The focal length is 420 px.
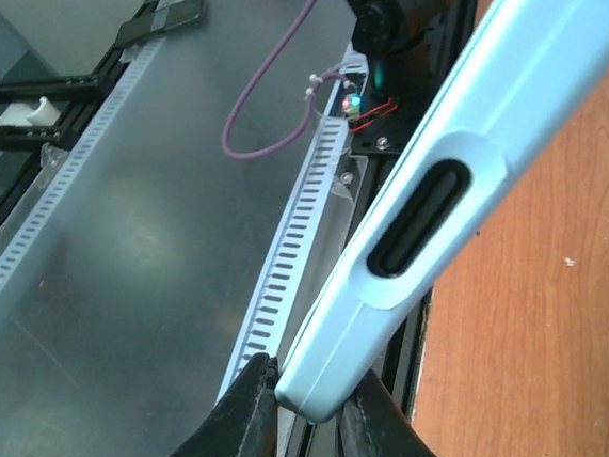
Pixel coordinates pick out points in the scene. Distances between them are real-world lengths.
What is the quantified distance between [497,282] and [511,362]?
2.45 inches

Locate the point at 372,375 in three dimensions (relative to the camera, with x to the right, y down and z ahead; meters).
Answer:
(0.013, 0.027, 0.078)

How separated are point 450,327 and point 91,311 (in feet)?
1.176

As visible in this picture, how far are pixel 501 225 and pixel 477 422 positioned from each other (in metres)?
0.158

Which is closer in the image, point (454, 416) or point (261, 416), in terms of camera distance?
point (261, 416)

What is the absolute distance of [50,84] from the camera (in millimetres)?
692

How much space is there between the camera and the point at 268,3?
0.652m

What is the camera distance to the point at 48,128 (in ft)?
2.021

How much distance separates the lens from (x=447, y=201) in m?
0.051

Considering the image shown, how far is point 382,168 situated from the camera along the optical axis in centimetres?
42.1

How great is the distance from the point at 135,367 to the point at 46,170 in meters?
0.373

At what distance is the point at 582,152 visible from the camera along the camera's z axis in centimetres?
36.3

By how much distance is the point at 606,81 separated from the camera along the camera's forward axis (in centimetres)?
39.2

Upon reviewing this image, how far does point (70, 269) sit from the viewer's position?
18.91 inches

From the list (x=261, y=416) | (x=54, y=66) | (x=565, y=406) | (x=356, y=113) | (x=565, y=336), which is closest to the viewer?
(x=261, y=416)

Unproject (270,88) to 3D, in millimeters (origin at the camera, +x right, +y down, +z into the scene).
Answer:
(-44, -182, 542)

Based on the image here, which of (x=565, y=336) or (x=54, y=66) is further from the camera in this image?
(x=54, y=66)

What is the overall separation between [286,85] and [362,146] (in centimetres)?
16.4

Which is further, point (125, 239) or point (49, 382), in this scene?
point (125, 239)

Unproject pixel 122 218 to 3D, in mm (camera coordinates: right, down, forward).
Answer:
(-219, -12, 498)

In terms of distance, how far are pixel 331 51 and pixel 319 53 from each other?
0.016 metres

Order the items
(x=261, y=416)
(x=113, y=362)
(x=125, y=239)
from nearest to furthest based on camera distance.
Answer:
1. (x=261, y=416)
2. (x=113, y=362)
3. (x=125, y=239)

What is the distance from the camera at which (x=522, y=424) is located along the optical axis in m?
0.275
